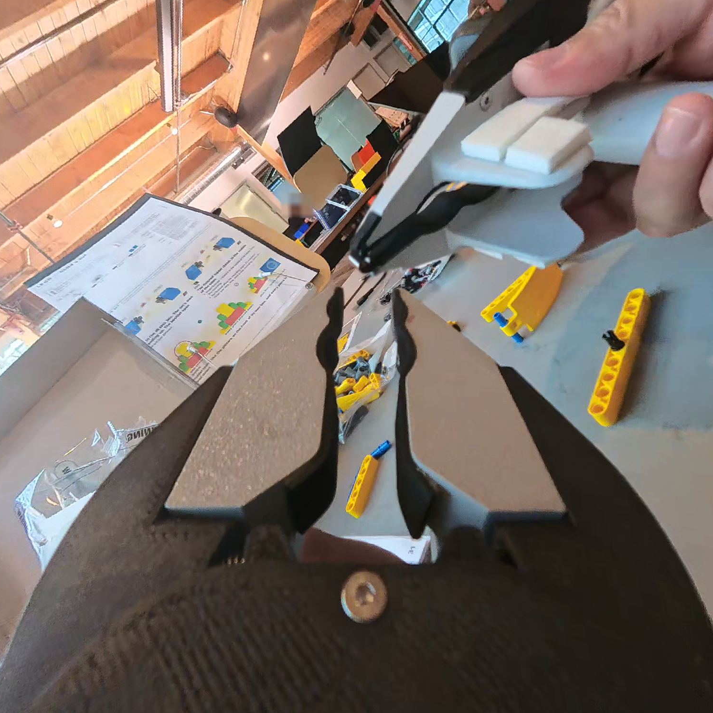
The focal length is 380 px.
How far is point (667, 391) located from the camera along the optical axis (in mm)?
144

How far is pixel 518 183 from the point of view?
0.378 ft

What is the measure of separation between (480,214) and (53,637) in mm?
165

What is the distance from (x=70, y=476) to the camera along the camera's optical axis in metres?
0.445

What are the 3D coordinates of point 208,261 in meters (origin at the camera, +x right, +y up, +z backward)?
(-0.257, 0.170, -0.667)

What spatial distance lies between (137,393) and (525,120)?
1.765ft

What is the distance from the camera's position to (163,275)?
2.150 ft

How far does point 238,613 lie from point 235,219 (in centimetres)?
74.9

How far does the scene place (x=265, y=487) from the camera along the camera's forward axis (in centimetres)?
6.9

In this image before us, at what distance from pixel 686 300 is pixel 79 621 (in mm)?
218

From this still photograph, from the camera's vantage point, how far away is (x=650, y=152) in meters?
0.120

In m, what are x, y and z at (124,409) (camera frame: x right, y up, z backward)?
(-0.297, -0.063, -0.513)

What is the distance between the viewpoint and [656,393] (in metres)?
0.147

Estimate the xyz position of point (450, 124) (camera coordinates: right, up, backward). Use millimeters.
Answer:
(32, 81, -126)

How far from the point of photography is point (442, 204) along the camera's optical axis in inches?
5.87

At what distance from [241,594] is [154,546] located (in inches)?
0.73

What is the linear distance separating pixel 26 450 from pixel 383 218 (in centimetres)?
58.8

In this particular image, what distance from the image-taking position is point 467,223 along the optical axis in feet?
0.499
